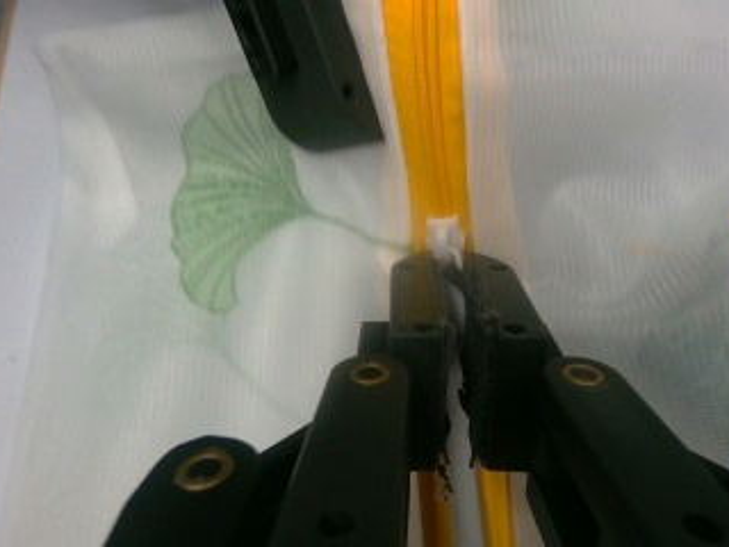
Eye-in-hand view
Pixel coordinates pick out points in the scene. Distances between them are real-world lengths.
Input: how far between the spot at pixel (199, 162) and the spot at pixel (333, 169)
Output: Close to 36 millimeters.
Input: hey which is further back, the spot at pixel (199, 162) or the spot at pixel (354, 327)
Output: My answer is the spot at pixel (199, 162).
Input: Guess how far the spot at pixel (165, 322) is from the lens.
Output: Roughly 114 millimeters.
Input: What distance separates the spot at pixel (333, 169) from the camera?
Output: I'd say 112 millimeters.
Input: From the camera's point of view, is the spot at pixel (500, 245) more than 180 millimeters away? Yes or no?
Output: no
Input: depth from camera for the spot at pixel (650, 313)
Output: Its depth is about 106 millimeters.
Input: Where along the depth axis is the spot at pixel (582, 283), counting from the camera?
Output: That's 95 millimeters.
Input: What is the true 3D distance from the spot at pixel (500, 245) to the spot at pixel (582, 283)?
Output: 18 millimeters or so.
